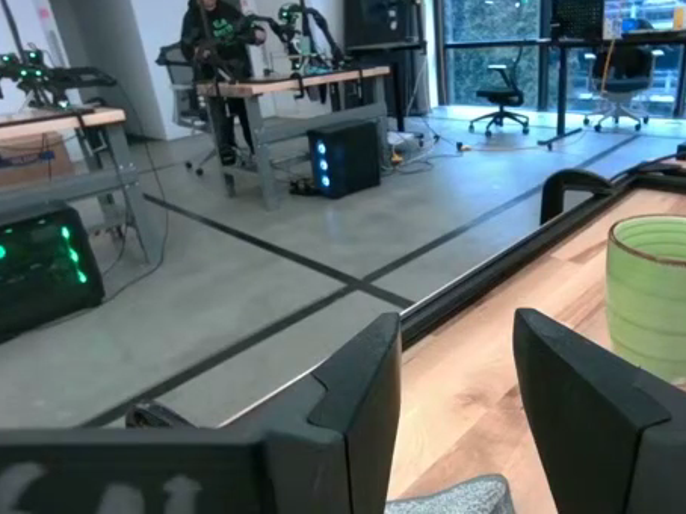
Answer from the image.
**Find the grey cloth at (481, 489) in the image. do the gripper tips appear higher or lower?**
The gripper tips are higher in the image.

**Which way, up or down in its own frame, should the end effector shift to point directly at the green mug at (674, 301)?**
In the tool frame, the vertical direction toward the green mug at (674, 301) is down.

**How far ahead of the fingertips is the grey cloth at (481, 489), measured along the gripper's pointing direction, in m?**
Around 0.101 m to go.

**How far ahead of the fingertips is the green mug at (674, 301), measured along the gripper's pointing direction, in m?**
Around 0.183 m to go.

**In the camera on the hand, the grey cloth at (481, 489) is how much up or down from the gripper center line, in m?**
Move 0.152 m down.

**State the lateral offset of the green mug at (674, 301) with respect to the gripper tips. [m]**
It's 0.157 m right.

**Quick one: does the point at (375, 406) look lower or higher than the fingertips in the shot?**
In the shot, the point at (375, 406) appears lower than the fingertips.

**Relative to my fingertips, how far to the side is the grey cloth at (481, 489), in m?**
Roughly 0.027 m right for the grey cloth at (481, 489).

